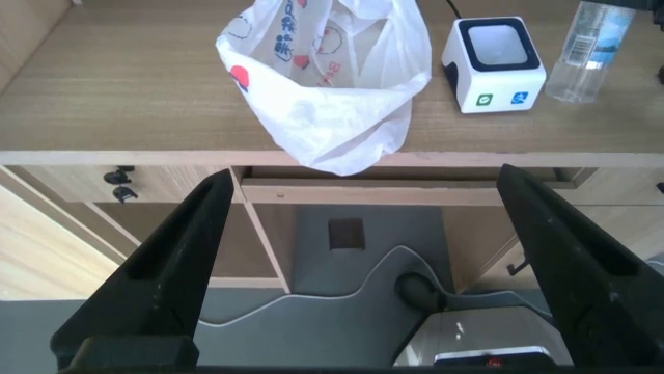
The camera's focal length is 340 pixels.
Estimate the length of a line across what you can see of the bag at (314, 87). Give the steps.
Real span: about 22.2 cm
Endpoints: (240, 87), (423, 87)
Apparent span = 423 - 240 = 183 px
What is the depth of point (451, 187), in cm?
50.9
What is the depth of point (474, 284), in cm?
91.1
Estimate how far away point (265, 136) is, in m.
0.424
